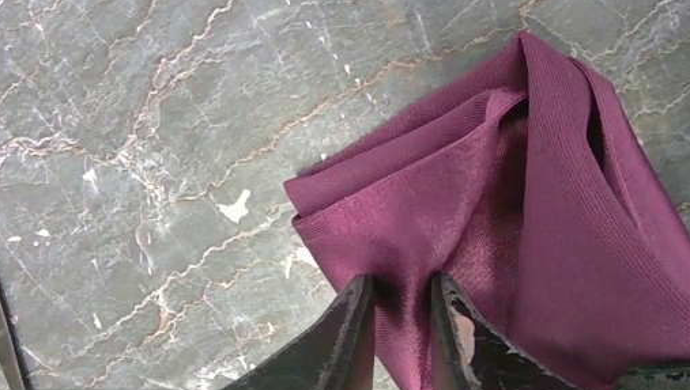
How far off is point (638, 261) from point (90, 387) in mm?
179

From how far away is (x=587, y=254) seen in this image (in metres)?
0.106

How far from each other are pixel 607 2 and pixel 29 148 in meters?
0.169

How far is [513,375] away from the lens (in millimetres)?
81

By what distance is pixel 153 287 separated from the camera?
0.188 meters

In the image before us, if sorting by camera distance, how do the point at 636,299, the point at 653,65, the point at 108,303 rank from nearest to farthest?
the point at 636,299 → the point at 653,65 → the point at 108,303

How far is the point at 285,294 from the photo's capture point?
178mm

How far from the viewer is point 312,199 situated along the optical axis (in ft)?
0.533

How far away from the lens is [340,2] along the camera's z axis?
0.508ft

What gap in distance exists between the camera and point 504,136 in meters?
0.137

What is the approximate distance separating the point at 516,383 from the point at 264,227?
0.108 meters

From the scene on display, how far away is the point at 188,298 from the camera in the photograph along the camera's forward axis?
18.6 centimetres

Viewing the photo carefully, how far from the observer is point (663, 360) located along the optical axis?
96mm

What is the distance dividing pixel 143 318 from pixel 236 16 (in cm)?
9.8

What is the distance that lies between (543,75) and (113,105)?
0.397ft

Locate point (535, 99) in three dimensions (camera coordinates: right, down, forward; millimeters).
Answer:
(39, -20, 118)

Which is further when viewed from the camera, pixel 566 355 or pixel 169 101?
pixel 169 101

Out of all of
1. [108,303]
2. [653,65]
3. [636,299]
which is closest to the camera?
[636,299]

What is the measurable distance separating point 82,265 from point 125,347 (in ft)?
0.096

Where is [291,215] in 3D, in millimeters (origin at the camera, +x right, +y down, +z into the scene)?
(-15, 6, 171)

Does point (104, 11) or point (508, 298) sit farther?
point (104, 11)

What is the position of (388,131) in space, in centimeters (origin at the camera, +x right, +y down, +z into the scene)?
(1.2, -1.7, 15.6)

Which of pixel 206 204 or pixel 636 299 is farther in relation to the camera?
pixel 206 204
